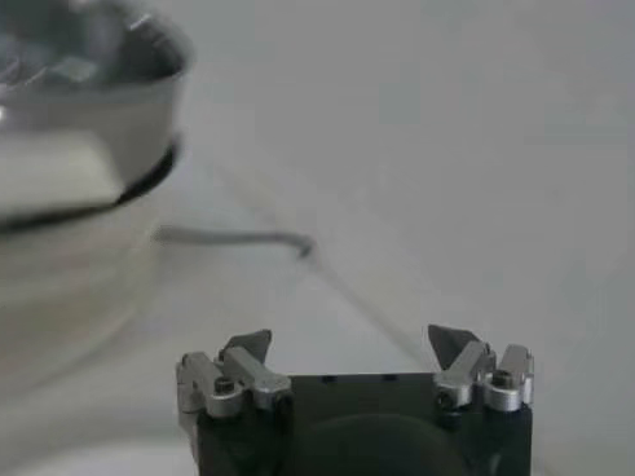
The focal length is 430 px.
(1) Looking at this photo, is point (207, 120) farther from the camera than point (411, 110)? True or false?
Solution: True
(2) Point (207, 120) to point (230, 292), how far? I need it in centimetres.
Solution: 32.1 cm
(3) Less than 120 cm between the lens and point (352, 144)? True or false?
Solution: True
